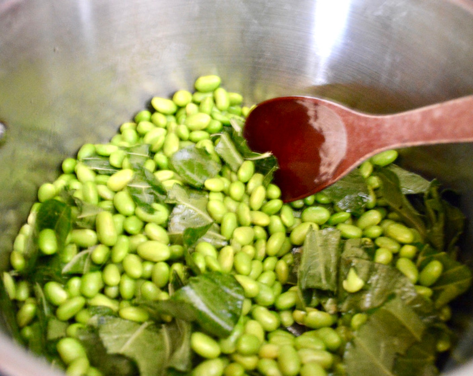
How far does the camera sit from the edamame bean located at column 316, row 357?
235 mm

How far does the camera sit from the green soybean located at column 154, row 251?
261 mm

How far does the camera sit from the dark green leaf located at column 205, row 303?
234 mm

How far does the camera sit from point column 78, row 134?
304 mm

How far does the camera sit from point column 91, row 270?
261 mm

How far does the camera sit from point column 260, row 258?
278 mm

